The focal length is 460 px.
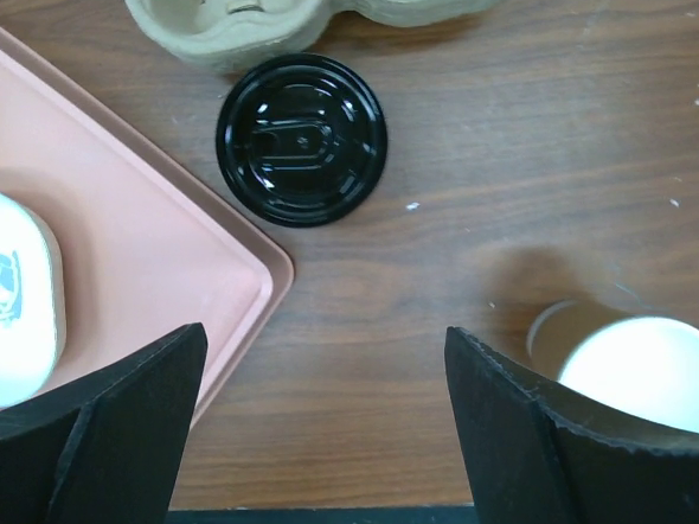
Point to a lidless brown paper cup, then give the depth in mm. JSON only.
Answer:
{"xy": [637, 369], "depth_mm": 233}

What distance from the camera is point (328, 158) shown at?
0.256 meters

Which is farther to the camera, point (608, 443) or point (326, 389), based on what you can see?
point (326, 389)

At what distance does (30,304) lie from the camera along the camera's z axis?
28.7cm

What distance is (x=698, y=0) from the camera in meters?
0.285

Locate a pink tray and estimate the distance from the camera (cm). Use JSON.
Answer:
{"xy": [164, 257], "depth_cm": 31.5}

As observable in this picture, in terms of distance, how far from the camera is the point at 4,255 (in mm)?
284

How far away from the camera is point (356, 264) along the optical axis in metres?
0.325

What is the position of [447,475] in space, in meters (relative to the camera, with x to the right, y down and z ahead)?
(0.074, 0.161, 0.346)

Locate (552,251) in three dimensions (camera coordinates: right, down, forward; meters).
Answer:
(0.139, -0.007, 0.315)

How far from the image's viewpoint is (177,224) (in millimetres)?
309

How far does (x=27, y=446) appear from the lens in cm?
6.6

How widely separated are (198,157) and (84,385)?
0.252 meters

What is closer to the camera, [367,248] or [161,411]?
[161,411]

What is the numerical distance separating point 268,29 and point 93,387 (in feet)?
0.653

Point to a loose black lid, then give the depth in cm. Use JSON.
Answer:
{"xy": [302, 140], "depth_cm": 25.5}

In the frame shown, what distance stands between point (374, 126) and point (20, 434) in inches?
8.42

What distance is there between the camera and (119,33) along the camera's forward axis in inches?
12.27

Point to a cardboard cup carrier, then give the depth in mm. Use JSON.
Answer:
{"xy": [319, 8], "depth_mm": 236}

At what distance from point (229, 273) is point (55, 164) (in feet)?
0.460

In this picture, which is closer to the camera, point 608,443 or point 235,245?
point 608,443
